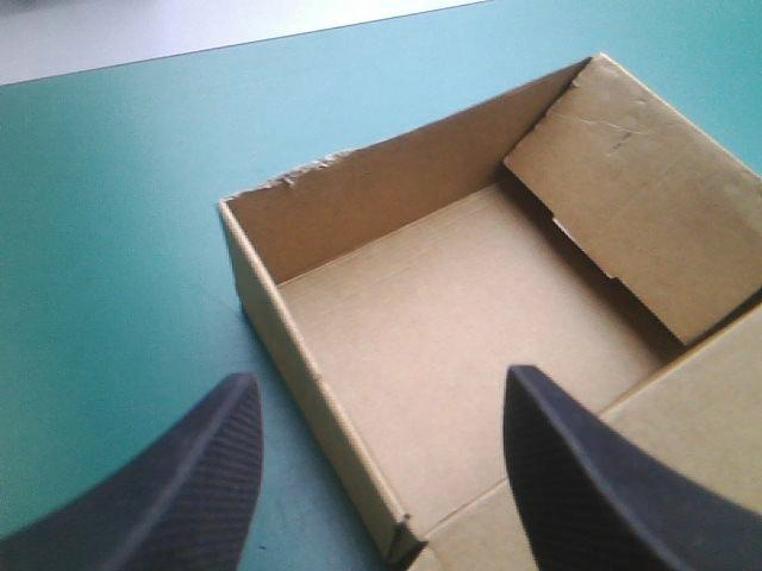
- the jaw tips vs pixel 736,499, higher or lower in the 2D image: higher
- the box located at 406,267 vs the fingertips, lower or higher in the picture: higher
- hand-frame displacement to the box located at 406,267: 2.1cm to the right / 7.6cm down / 26.8cm forward
